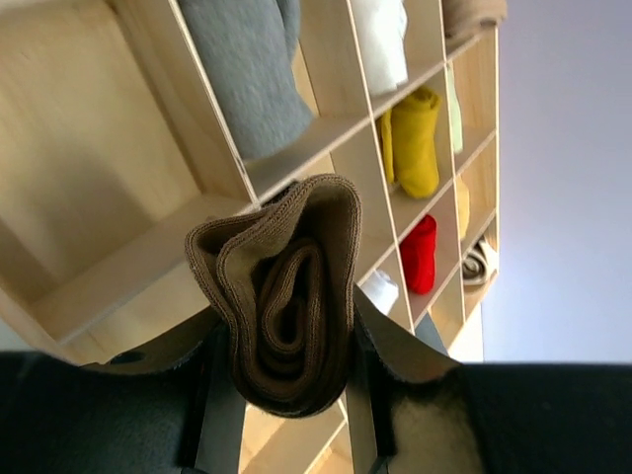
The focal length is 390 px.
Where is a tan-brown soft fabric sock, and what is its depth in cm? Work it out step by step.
Location: (273, 269)
Endpoints: (265, 207), (337, 396)
Size in pixels = sqrt((337 - 265)^2 + (396 - 207)^2) = 202 px
True size ≈ 5.3 cm
Distance = focal length * true size / size in pixels = 390 * 5.3 / 202 = 10.2 cm
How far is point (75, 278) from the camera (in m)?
0.186
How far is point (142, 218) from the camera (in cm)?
20.7
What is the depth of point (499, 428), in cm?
3.0
